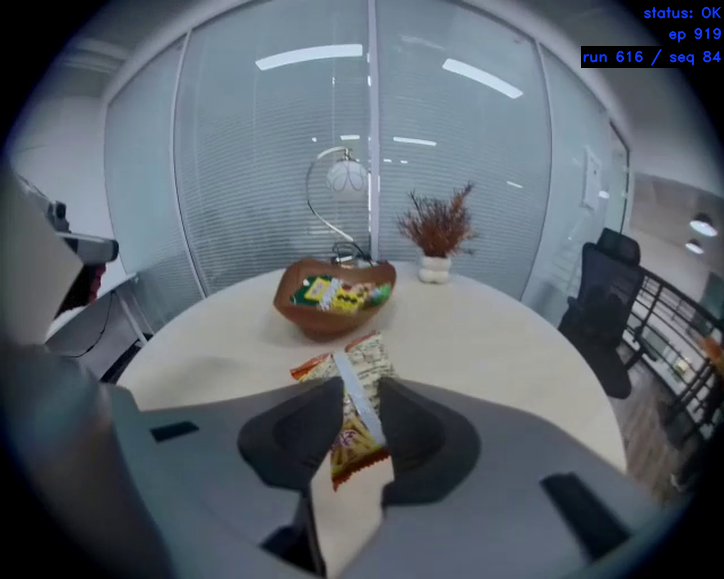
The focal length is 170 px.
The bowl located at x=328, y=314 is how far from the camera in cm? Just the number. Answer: 23
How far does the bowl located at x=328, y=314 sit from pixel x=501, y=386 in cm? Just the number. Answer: 27
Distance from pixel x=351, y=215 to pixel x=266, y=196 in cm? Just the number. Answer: 40
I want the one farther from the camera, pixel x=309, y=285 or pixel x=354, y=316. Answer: pixel x=309, y=285
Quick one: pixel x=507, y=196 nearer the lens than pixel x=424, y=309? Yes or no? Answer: No
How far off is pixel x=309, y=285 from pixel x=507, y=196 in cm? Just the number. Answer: 104
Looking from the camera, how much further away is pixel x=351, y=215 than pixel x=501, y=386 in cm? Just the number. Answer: 54
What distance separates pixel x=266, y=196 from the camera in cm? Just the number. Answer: 66
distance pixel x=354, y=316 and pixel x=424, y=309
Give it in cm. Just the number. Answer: 20
